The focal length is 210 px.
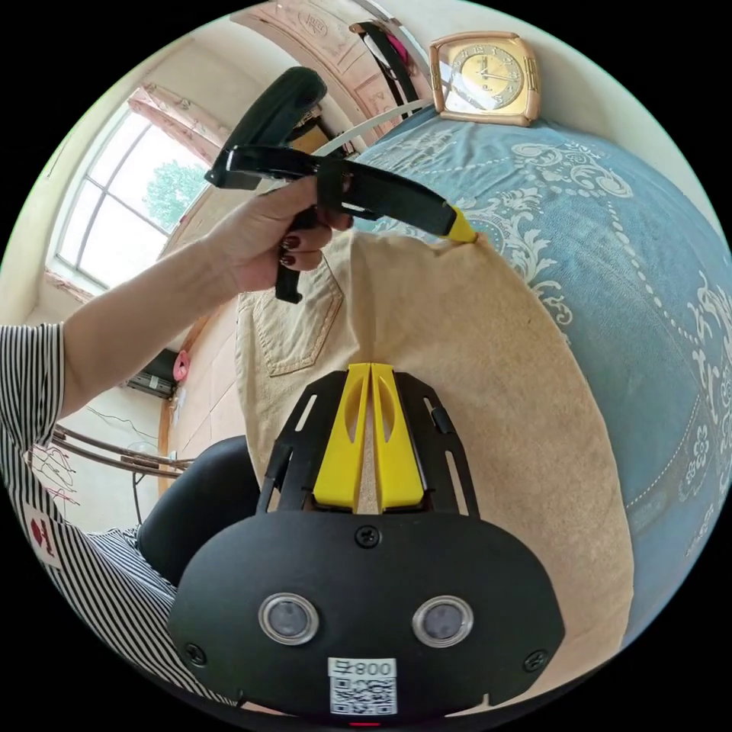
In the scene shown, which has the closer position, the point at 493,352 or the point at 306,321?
the point at 493,352

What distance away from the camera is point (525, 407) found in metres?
0.132

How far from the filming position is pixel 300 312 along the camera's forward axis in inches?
10.81

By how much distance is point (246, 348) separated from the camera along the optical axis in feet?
1.014

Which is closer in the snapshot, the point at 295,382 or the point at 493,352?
the point at 493,352

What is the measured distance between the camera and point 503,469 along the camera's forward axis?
129 millimetres

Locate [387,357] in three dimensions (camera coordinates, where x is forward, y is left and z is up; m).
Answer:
(0.199, -0.017, 0.013)

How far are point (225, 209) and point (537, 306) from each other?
3.417 meters

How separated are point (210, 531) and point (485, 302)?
1.301ft

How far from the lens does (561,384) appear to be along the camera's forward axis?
0.393 ft

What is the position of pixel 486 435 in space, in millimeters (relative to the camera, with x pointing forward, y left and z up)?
(143, -88, -47)

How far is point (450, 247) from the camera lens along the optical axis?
0.194m

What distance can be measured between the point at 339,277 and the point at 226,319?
2889 millimetres

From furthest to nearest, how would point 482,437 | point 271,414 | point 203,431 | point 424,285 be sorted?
point 203,431, point 271,414, point 424,285, point 482,437

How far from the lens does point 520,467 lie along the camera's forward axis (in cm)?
12.2

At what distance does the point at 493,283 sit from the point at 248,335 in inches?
13.89

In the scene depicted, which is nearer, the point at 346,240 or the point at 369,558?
the point at 369,558

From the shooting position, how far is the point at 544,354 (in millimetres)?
133

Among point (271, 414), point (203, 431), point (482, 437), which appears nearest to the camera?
point (482, 437)

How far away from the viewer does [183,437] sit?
2068 millimetres

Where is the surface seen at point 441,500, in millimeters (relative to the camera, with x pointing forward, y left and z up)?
(58, -23, -41)

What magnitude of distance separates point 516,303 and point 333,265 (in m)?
0.218

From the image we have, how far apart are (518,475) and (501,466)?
1.5cm
